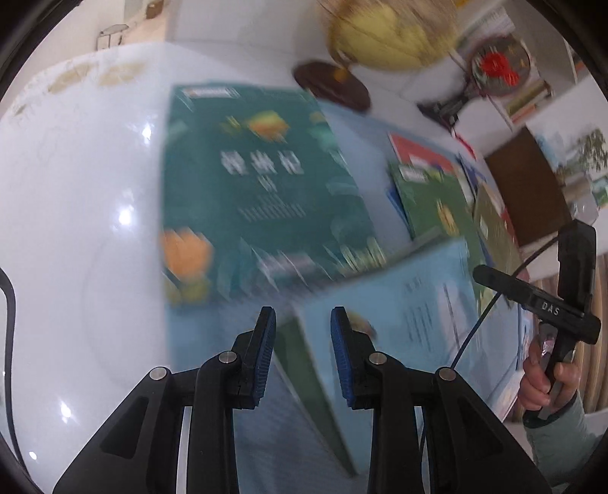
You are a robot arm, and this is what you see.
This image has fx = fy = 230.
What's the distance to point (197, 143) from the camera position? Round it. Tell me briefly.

Measured from the camera, point (197, 143) is 6 inches away.

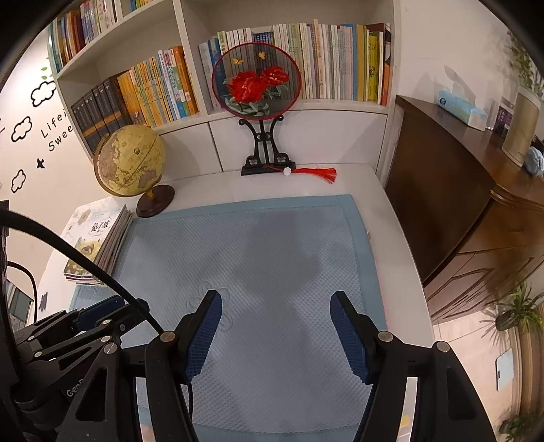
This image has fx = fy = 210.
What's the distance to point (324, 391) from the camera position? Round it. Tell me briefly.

Measured from the camera, point (324, 391) is 9 inches away.

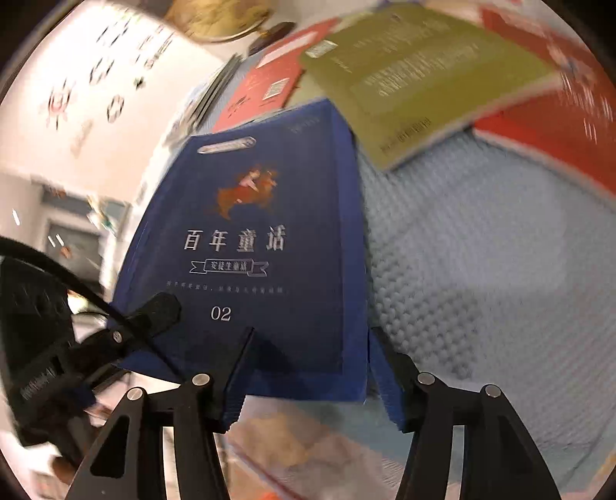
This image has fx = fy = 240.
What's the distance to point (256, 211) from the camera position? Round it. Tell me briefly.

Measured from the camera, point (256, 211) is 6 inches away.

